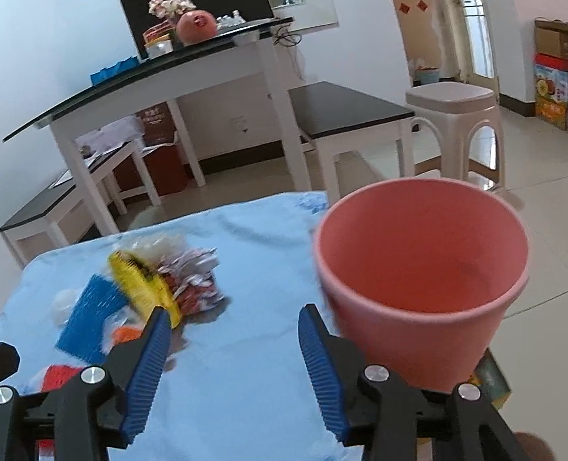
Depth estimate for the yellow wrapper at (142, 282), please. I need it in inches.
approx. 10.9 inches
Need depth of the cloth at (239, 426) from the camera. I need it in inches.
approx. 7.9 inches
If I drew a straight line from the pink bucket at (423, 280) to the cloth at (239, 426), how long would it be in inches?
approx. 12.5 inches
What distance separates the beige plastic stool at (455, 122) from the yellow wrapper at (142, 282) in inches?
approx. 36.4 inches
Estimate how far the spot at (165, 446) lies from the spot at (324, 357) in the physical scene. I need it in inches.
approx. 7.3 inches
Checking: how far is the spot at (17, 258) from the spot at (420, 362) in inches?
approx. 56.3 inches
